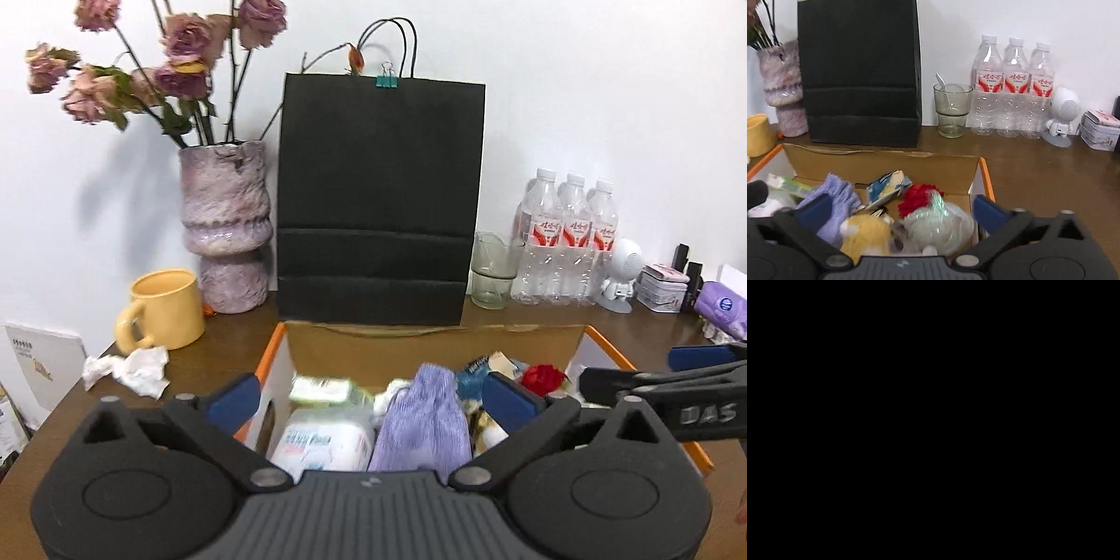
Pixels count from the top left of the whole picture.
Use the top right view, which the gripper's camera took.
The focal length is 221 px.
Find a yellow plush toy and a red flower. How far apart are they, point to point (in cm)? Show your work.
Yellow plush toy: at (866, 235), depth ≈ 20.6 cm
Red flower: at (918, 197), depth ≈ 26.3 cm
Difference in the image plane ≈ 6.2 cm
Depth difference = 26.3 − 20.6 = 5.7 cm
Total distance = √(difference in the image plane² + depth difference²) = √(6.2² + 5.7²) = 8.4 cm
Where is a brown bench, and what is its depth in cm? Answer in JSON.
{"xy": [1036, 167], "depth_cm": 37.6}
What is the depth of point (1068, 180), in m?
0.33
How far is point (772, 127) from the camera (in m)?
0.58
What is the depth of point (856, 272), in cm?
5.1
